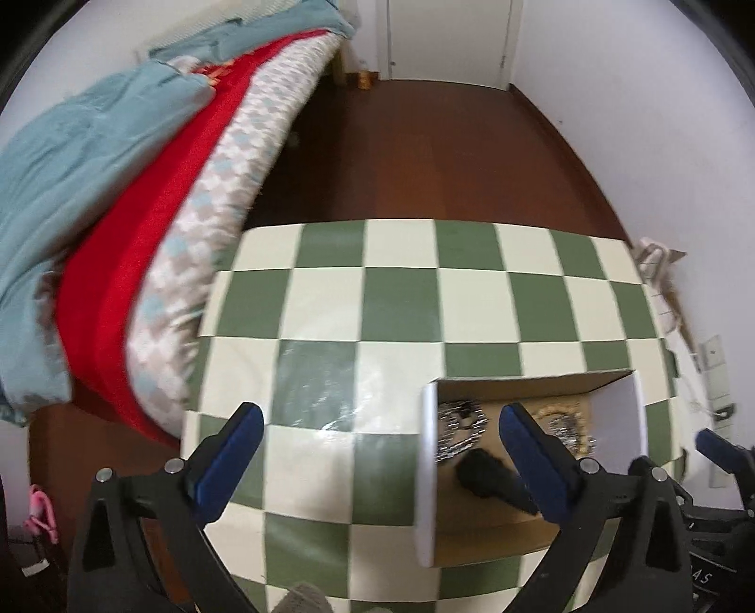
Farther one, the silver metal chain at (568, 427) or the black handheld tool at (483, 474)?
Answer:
The silver metal chain.
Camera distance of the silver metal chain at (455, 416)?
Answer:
Approximately 21.7 centimeters.
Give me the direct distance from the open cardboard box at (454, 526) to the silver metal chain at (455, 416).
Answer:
Approximately 9.4 centimeters.
